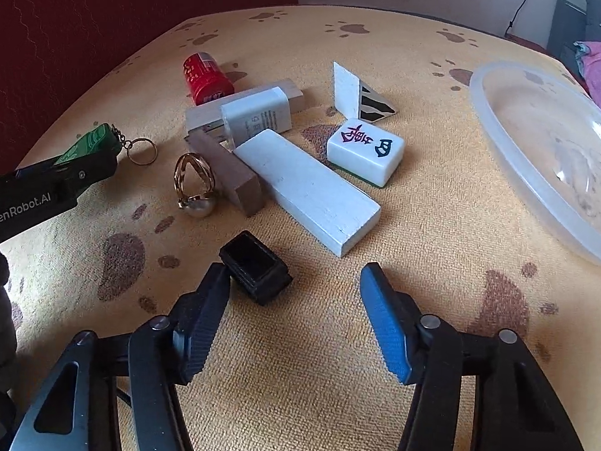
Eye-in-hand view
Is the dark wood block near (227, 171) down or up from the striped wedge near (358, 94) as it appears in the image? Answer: down
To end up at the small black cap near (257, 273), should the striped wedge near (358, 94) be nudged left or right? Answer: left
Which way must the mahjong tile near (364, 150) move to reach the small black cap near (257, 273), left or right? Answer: left
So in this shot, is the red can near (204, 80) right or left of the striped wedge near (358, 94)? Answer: left
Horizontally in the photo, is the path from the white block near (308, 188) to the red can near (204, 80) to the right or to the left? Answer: left
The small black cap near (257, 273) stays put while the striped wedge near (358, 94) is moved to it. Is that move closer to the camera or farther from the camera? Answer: closer
